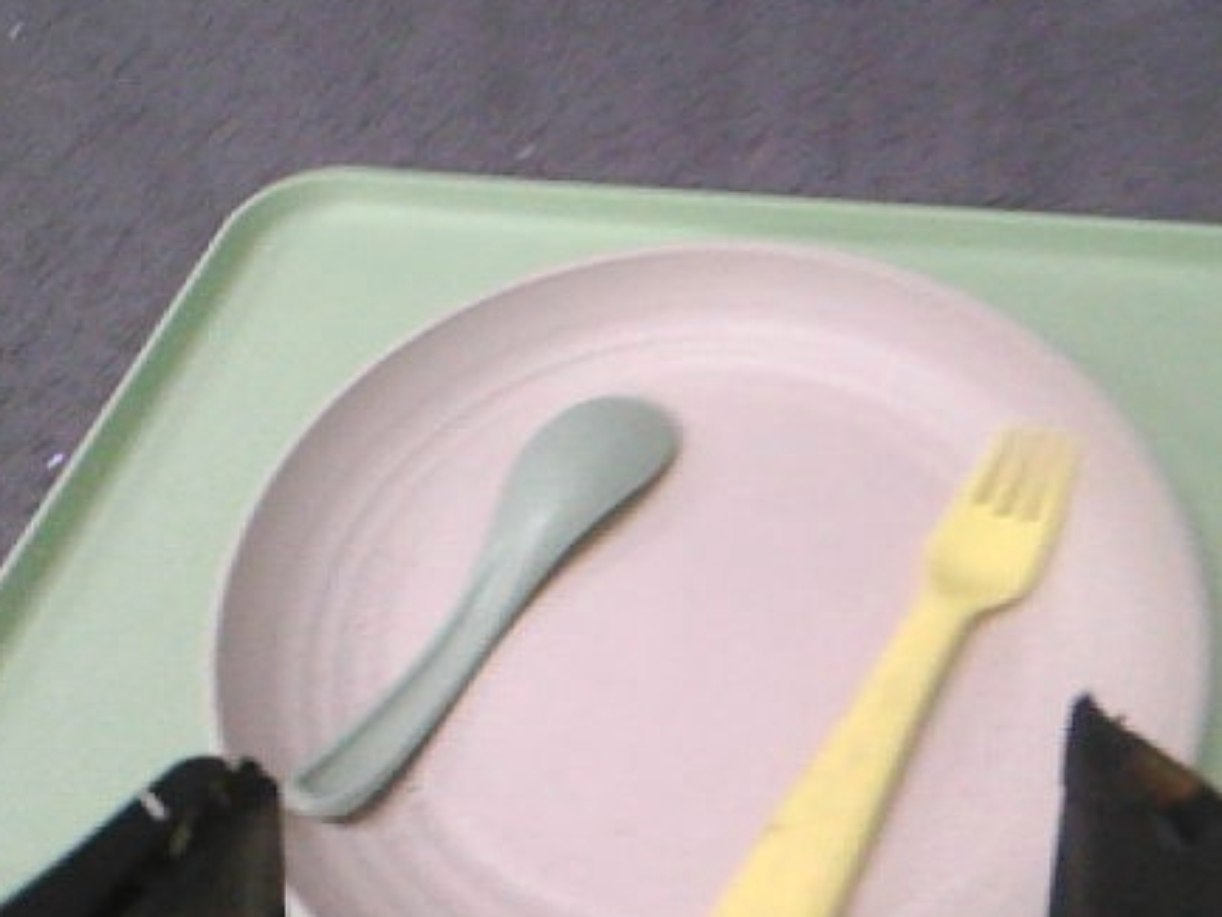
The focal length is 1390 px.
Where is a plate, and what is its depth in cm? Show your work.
Location: (520, 895)
Edge pixels: (215, 667), (1206, 667)
Apparent size = 1206 - 215 = 991 px
Actual size ≈ 21.9 cm
Depth = focal length · actual size / apparent size = 1390 · 21.9 / 991 = 30.7 cm
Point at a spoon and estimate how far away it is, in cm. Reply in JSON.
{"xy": [602, 450], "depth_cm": 36.5}
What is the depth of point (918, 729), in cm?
31.9
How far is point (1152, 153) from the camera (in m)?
0.437
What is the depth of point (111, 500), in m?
0.402
